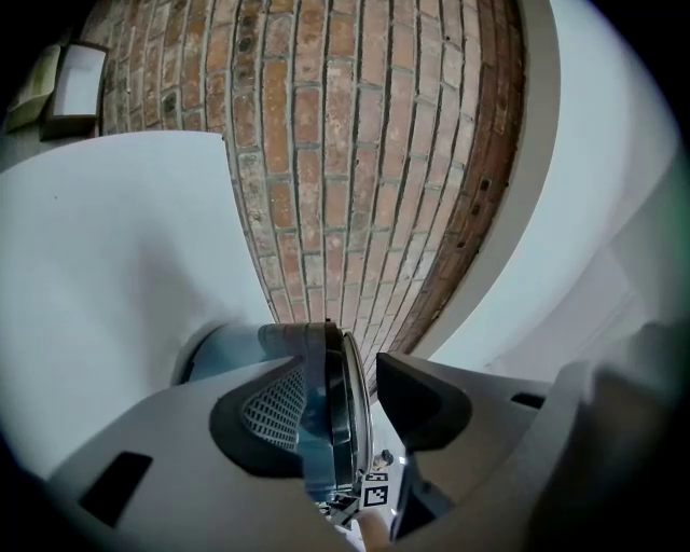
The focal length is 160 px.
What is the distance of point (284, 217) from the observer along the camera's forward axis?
13.47 inches

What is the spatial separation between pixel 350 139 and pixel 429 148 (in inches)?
6.83

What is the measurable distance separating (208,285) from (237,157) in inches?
9.93

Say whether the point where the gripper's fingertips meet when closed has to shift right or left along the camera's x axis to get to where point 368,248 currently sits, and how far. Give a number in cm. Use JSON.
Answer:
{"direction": "right", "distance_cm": 6.7}

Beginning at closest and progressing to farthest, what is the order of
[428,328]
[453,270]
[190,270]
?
1. [190,270]
2. [453,270]
3. [428,328]

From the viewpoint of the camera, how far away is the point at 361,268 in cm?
46.1

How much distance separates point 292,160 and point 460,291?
647 millimetres

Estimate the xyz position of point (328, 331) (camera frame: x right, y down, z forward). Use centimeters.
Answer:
(-1.3, 6.3, 18.0)

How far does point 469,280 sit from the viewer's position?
18.54 inches

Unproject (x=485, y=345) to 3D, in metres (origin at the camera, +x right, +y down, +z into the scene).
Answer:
(0.860, 0.406, 0.729)

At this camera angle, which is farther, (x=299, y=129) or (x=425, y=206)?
(x=425, y=206)

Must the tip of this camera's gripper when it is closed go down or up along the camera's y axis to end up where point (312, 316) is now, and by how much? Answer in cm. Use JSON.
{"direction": "down", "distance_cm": 9.0}

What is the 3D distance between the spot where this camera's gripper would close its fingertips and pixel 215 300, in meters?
0.223

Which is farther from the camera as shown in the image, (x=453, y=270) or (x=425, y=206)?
(x=453, y=270)

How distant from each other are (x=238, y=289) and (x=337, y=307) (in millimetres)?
334

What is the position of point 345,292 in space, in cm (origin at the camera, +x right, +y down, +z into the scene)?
(1.9, 5.1, 51.5)

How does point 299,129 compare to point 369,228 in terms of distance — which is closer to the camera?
point 299,129

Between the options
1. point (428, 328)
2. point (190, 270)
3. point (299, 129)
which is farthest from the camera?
point (428, 328)

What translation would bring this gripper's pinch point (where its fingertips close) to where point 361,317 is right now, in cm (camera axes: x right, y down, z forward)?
(7.7, 10.4, 50.4)

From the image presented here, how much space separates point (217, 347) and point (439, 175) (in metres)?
0.515

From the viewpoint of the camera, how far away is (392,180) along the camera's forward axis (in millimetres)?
316

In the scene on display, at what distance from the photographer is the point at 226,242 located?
0.266 m

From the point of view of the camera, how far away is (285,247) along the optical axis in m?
0.390

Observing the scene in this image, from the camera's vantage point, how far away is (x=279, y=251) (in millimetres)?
395

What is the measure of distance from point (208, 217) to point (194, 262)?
0.082 metres

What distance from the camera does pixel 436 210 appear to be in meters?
0.369

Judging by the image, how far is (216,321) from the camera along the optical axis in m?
0.206
